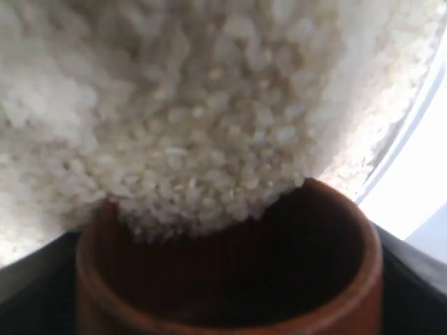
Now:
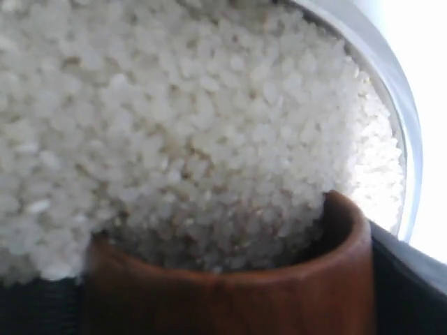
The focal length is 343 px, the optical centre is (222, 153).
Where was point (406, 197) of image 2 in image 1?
[424, 86]
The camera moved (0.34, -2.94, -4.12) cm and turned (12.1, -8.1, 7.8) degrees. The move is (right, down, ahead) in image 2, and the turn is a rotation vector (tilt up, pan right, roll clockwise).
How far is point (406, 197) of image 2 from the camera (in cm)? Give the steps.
Match in image 1: (424, 86)
Lens distortion: small
Corrected for the turn = (424, 86) rotated by (-12.1, 8.1, -7.8) degrees = (481, 124)
Disparity in x = 481 - 406 = 75 px
Pixels from centre = 481 - 222 = 259 px
Depth = (focal length · move right - pixels from centre · move ahead) / disparity = (343 · 0.34 - 259 · (-4.12)) / 75 = (116.62 - (-1067.08)) / 75 = 1183.7 / 75 = 15.8 cm
